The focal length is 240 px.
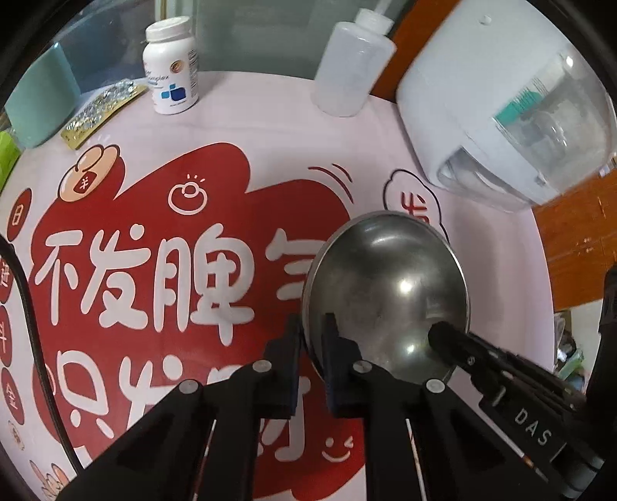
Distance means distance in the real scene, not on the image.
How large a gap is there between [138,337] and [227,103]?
227 mm

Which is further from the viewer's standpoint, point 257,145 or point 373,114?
point 373,114

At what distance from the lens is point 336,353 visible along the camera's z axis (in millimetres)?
88

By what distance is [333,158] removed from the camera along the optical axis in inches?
8.06

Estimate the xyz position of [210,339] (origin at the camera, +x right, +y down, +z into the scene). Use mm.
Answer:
(-62, 50, 139)

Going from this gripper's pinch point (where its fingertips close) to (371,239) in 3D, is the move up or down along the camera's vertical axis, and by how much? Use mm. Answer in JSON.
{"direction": "up", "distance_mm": 47}

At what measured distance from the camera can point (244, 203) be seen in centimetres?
17.0

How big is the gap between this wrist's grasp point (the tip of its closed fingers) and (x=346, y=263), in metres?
0.04

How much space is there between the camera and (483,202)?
0.25 m

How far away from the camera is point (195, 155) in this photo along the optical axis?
171mm

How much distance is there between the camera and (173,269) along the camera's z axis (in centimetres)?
14.4

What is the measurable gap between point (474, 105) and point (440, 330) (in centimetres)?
18.1

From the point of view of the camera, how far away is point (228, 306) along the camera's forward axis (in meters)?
0.15

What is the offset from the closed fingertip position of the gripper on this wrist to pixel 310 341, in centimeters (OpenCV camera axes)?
(0.2, 0.2, -2.7)

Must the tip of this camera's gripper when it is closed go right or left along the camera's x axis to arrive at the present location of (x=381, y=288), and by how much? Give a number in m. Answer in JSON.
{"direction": "right", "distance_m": 0.046}

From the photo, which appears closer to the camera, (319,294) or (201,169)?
(319,294)

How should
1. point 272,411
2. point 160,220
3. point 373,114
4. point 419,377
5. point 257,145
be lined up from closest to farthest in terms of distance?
point 272,411
point 419,377
point 160,220
point 257,145
point 373,114

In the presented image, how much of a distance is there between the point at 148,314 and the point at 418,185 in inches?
10.72

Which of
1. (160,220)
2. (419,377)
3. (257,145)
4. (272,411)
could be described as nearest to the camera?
(272,411)

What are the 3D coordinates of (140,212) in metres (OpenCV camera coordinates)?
(-0.128, -0.037, 0.147)

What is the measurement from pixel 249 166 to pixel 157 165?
82 millimetres

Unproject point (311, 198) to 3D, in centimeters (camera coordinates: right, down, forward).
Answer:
(0.3, -5.0, 18.6)

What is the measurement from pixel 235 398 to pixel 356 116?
0.930 ft

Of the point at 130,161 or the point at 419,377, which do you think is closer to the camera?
the point at 419,377

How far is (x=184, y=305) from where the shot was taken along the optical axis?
14.0 cm

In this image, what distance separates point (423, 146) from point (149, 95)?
1.025ft

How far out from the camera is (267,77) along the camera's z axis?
0.730 ft
